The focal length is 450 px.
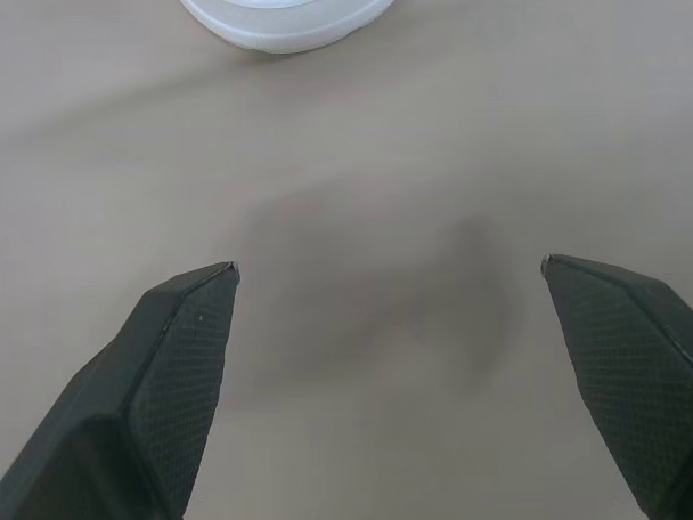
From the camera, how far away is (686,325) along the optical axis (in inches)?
2.48

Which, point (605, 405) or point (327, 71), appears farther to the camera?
point (327, 71)

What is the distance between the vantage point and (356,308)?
11.9 centimetres

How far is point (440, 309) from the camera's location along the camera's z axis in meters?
0.119

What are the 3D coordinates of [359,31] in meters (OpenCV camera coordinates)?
(0.004, -0.071, 0.138)

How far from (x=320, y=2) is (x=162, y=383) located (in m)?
0.106

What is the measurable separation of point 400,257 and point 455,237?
0.017m

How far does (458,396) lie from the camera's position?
0.355ft

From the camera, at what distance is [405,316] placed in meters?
0.119

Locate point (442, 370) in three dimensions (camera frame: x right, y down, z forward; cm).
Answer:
(2.4, 2.8, 11.2)

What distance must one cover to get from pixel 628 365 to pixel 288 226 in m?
0.088

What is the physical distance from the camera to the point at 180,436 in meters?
0.069

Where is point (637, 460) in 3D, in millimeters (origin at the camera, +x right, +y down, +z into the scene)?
(46, 31, 69)

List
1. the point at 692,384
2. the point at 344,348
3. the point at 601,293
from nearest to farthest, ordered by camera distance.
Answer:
1. the point at 692,384
2. the point at 601,293
3. the point at 344,348

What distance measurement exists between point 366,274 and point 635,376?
0.228 feet

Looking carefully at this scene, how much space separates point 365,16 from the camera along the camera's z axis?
0.423ft

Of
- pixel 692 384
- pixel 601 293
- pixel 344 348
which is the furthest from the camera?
pixel 344 348

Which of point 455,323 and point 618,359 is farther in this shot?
point 455,323

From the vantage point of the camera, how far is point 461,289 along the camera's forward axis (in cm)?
12.1

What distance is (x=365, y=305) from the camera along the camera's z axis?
0.120 metres

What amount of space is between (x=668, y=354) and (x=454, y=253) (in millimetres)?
68

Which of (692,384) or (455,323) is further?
(455,323)
